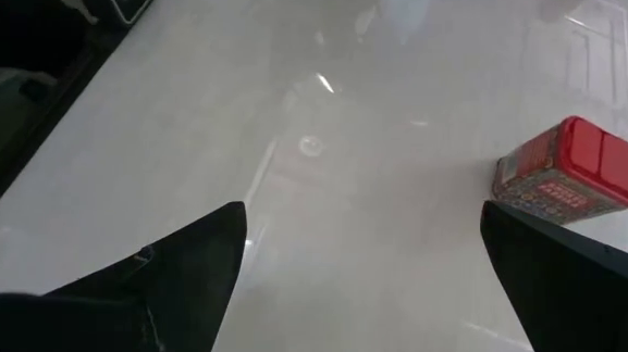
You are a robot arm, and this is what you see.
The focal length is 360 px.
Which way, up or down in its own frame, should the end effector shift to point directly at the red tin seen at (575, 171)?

Down.

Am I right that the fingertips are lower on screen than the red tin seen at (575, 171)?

Yes.

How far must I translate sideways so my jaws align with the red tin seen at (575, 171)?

Right by 143 millimeters.

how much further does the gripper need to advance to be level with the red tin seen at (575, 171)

116 millimeters.

